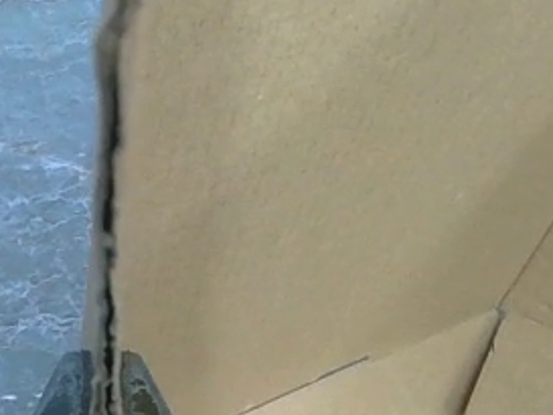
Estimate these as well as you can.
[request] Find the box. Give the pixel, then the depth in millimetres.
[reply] (422, 81), 200 mm
